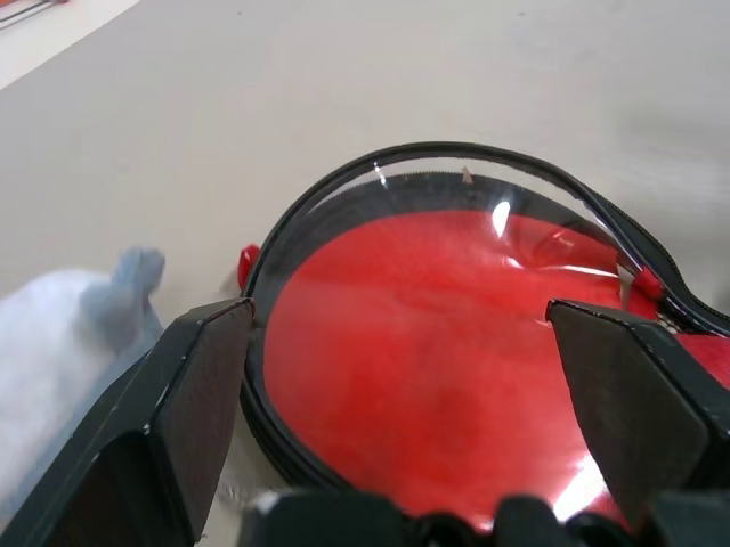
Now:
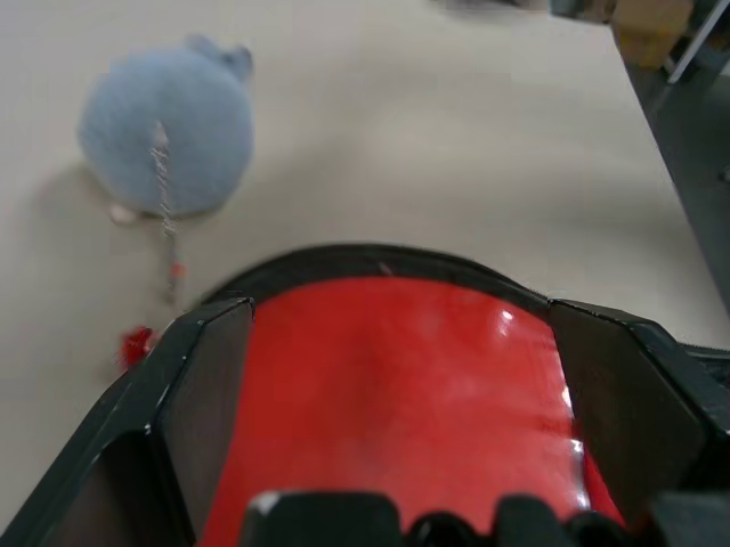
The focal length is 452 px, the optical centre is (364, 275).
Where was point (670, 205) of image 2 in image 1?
out of view
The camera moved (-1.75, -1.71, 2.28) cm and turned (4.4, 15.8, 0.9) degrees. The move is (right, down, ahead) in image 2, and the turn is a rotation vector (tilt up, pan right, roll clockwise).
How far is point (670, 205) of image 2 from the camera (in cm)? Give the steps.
Same point in image 1: out of view, so can't triangulate
Depth ≈ 30.2 cm
